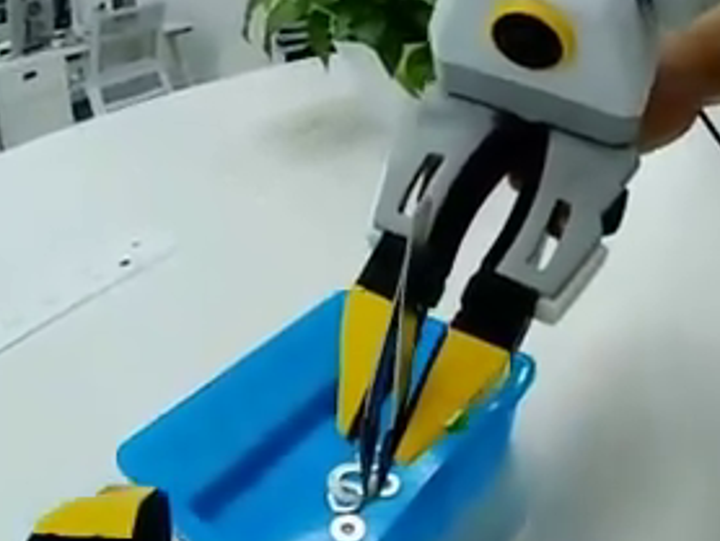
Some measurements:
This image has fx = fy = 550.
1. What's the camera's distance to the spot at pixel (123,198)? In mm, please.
592 millimeters
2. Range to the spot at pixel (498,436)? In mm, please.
251 millimeters
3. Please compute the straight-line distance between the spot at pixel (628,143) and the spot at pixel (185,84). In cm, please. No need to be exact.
311 centimeters
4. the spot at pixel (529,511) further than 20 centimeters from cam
yep
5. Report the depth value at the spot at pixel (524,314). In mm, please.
163 millimeters
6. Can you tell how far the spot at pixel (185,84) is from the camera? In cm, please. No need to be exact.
290 centimeters
